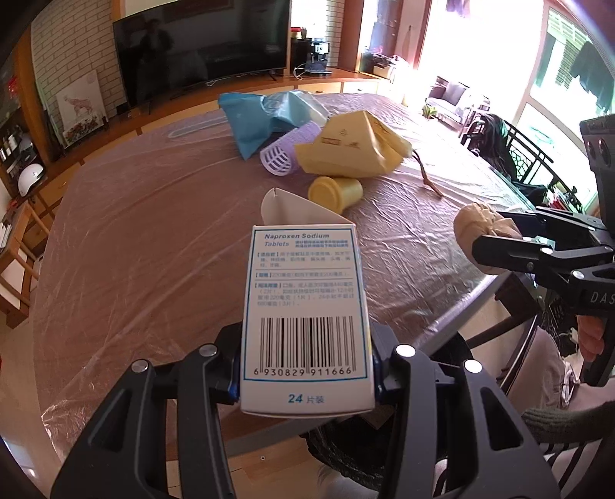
The distance between the lens and the white medicine box at (306,307) is 7.5cm.
The estimated depth of the spot at pixel (177,295) from the camera is 15.1cm.
The table at (154,238) sits deeper in the scene than the crumpled tissue wad at (481,230), by 6.9cm.
The table at (154,238) and the spot at pixel (283,183) are 13.5cm apart.
The real-world distance between the crumpled tissue wad at (481,230) and the yellow paper bag at (356,147) is approximately 10.9cm.
Looking through the camera, the yellow paper bag at (356,147) is about 16.6cm away.
From the white medicine box at (306,307) to the spot at pixel (293,137) it is 18.9cm.
From the viewpoint of this photo, the spot at pixel (293,137) is 21.3cm away.
